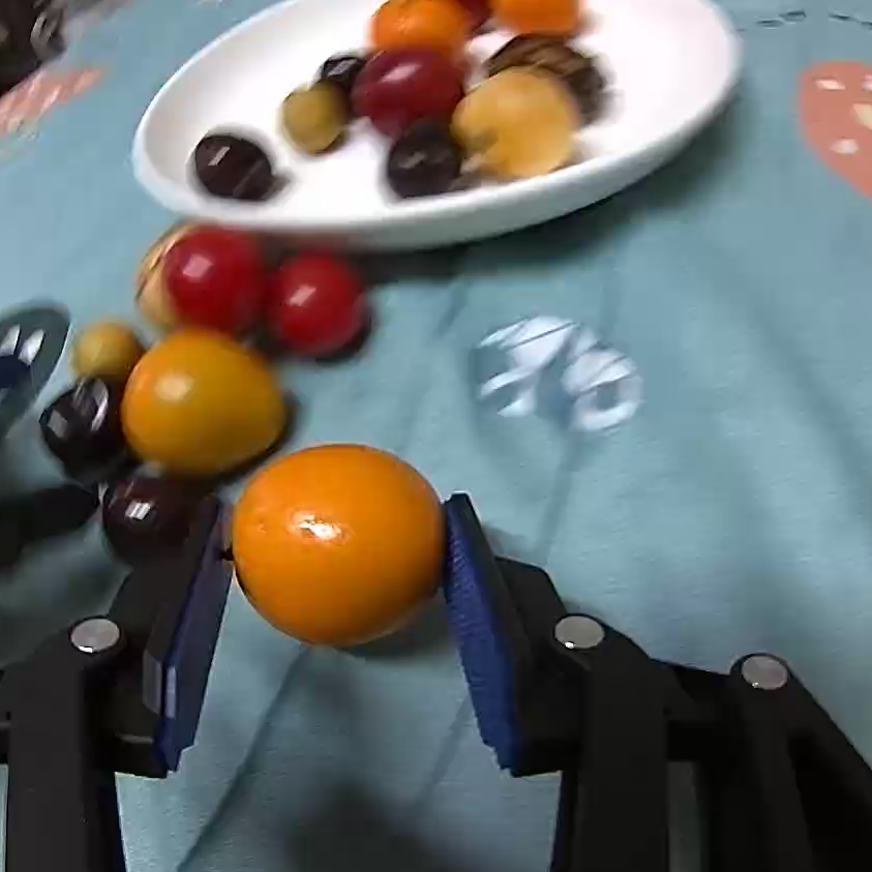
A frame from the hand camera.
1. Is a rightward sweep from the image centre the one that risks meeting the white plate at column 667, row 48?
yes
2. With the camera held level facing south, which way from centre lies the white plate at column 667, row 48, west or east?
west
